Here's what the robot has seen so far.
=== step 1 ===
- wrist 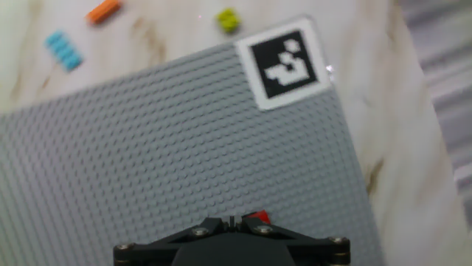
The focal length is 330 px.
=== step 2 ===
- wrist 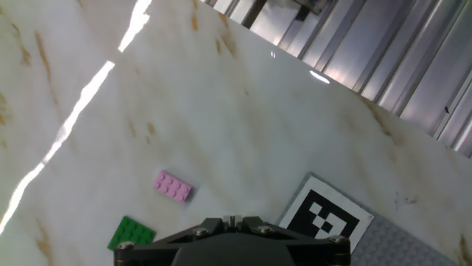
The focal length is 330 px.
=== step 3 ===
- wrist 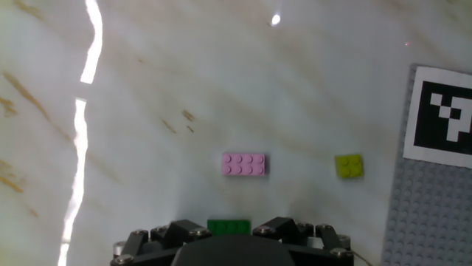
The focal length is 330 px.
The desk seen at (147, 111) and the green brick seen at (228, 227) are 10.8 centimeters apart.
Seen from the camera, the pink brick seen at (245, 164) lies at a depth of 24.9 centimeters.
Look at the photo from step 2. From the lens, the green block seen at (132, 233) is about 29.9 centimeters away.
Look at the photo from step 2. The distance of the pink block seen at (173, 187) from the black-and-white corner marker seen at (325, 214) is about 13.7 centimeters.
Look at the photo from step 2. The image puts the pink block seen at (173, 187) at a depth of 29.4 centimeters.
